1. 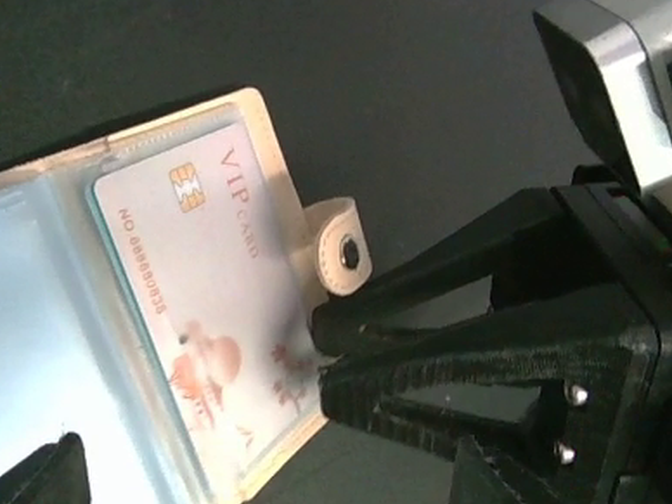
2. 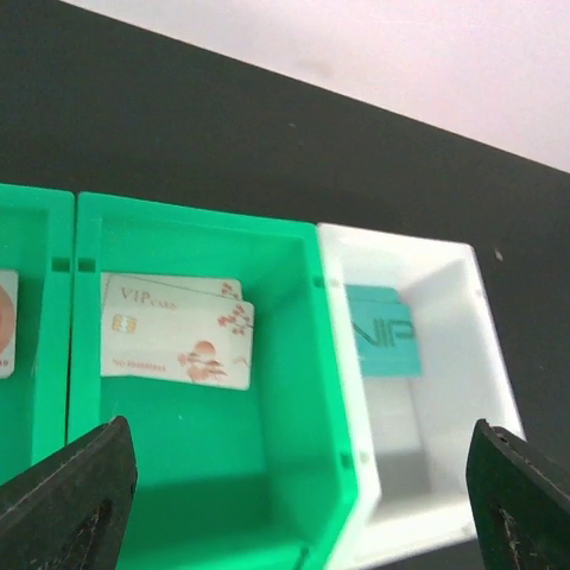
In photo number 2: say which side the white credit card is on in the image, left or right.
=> Left
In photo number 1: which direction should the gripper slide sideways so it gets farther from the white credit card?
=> Right
